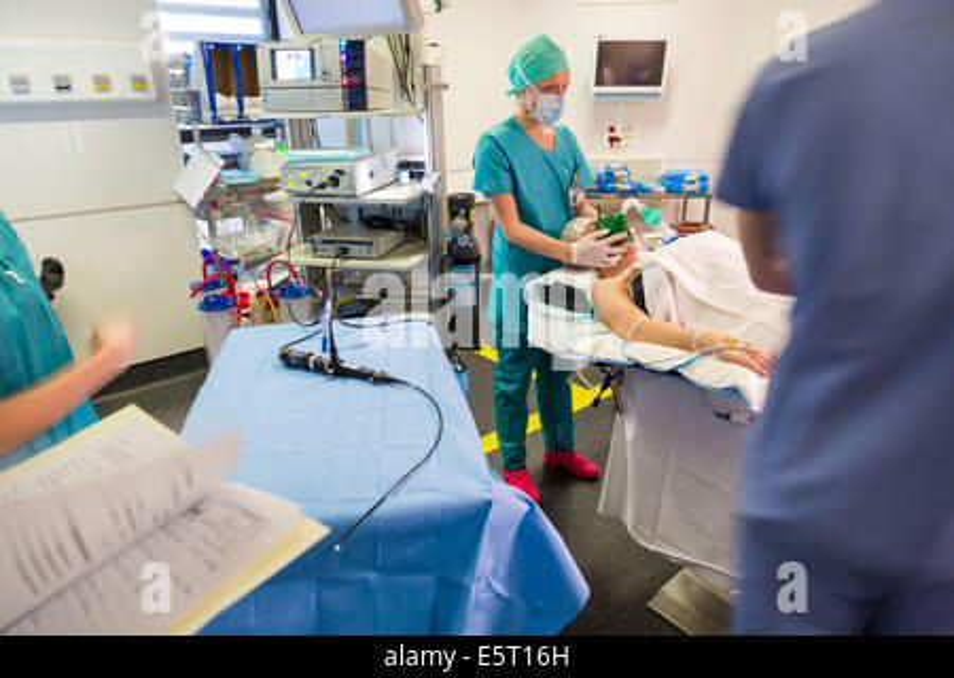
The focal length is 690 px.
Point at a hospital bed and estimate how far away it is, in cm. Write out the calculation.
Location: (675, 409)
Opposite edges: (654, 253), (700, 630)
Apparent span = √((700 - 654)² + (630 - 253)²) = 380 px
True span ≈ 111.7 cm
Depth = focal length · true span / apparent span = 690 · 111.7 / 380 = 202.8 cm
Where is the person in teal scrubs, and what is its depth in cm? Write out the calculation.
Location: (533, 248)
Opposite edges: (533, 498), (537, 37)
Apparent span = √((537 - 533)² + (498 - 37)²) = 461 px
True span ≈ 171.9 cm
Depth = focal length · true span / apparent span = 690 · 171.9 / 461 = 257.3 cm
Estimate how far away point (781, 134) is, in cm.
114.7
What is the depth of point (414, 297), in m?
3.560
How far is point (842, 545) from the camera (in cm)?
115.7
